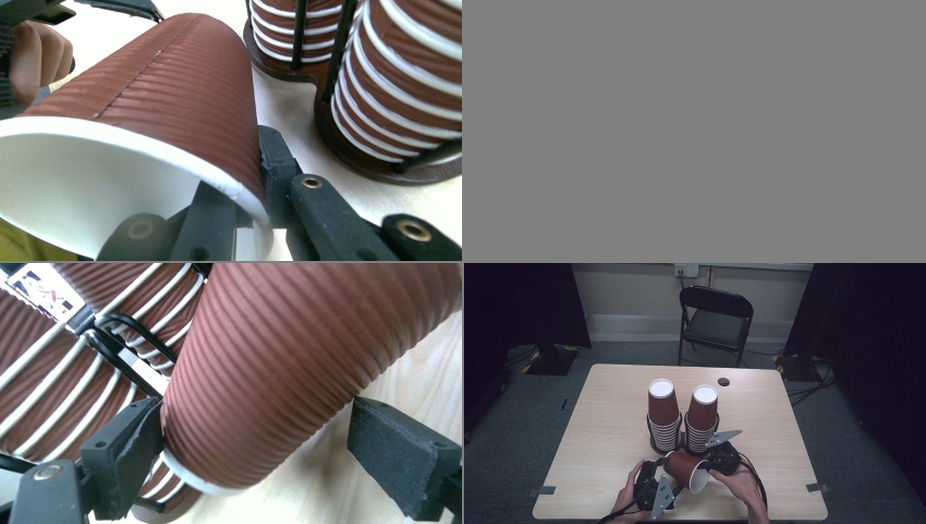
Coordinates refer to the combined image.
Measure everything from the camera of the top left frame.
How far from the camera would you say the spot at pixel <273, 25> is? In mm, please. The spot at pixel <273, 25> sits about 170 millimetres away.
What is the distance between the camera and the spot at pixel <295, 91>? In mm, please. Close to 196 millimetres.
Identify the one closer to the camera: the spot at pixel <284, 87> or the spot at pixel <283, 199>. The spot at pixel <283, 199> is closest.
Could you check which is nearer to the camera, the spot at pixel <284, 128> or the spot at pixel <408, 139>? Going with the spot at pixel <408, 139>.
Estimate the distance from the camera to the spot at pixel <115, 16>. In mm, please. About 287 millimetres.
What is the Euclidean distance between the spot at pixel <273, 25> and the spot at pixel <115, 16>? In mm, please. About 217 millimetres apart.
